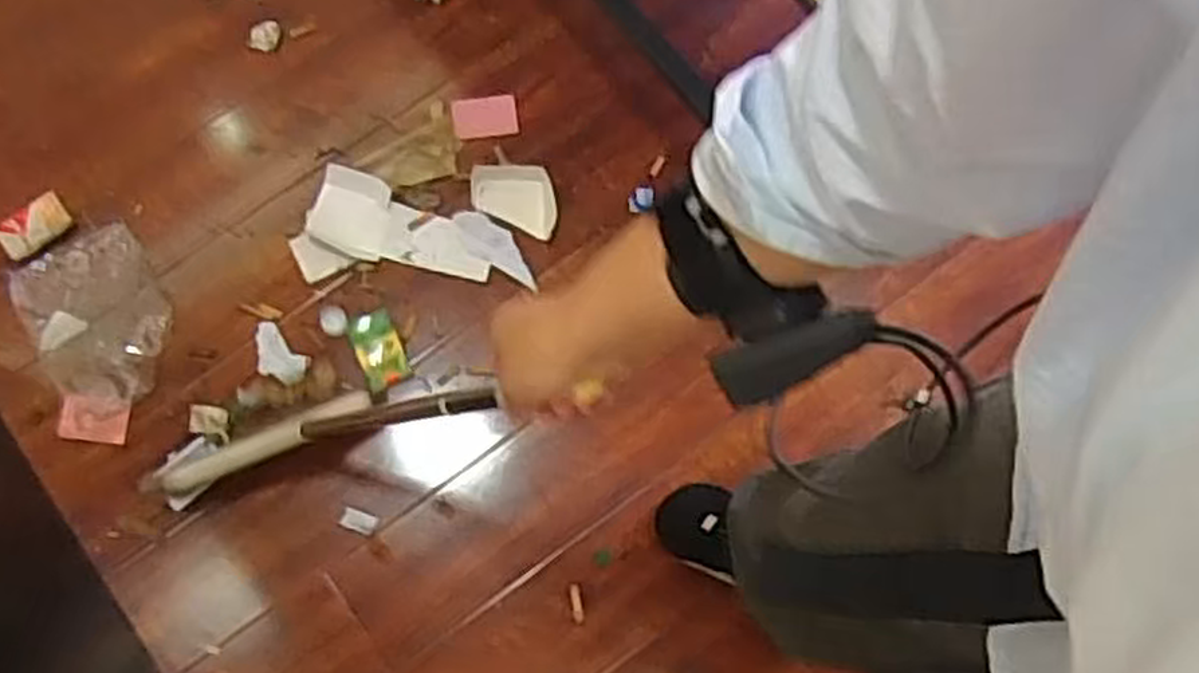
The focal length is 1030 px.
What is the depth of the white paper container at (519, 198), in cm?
129.3
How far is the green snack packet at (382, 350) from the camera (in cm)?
125.4
